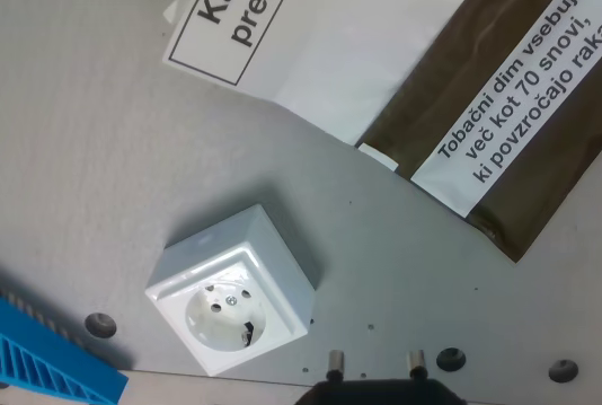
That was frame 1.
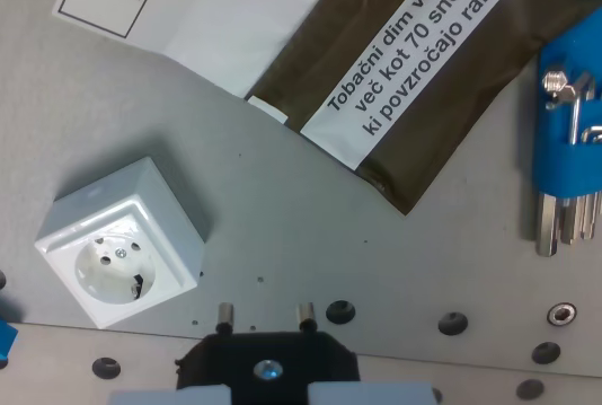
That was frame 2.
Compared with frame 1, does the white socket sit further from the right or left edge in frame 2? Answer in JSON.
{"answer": "right"}
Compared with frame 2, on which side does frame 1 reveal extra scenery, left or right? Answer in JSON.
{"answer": "left"}
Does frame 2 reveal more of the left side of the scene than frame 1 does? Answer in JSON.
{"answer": "no"}
